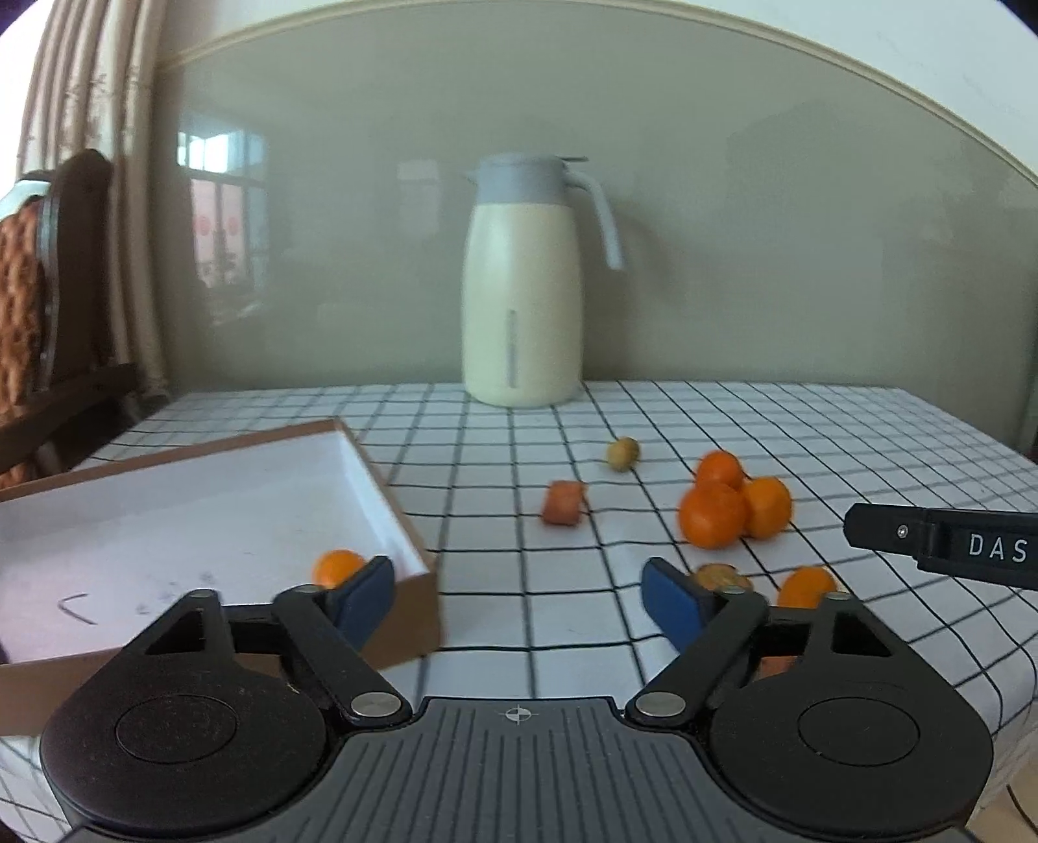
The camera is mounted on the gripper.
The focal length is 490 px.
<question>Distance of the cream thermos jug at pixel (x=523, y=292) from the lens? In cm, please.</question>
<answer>46.0 centimetres.</answer>
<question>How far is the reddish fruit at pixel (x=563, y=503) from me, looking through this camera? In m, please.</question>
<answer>Close to 0.293 metres.</answer>
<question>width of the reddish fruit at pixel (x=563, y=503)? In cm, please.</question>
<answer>2.6 centimetres or so.</answer>
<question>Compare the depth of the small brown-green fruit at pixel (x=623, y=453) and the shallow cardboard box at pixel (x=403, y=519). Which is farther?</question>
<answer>The farther one is the small brown-green fruit.</answer>
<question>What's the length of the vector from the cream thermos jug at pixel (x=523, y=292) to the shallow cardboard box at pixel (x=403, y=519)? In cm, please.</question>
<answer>Looks like 30.4 centimetres.</answer>
